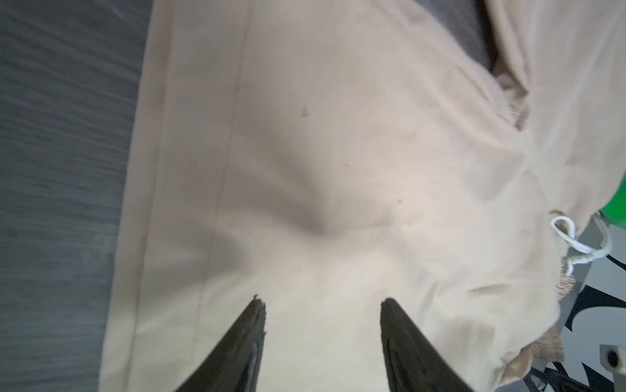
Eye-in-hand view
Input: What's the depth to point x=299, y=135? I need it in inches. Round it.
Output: Depth: 4 in.
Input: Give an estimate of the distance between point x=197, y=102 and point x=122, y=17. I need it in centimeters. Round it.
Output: Roughly 3 cm in a straight line.
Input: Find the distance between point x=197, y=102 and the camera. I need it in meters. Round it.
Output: Looks like 0.09 m.
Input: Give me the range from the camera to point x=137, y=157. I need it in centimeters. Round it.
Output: 8 cm.
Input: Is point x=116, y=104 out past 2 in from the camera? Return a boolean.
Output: true
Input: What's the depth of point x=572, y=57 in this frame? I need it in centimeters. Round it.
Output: Maybe 17 cm.
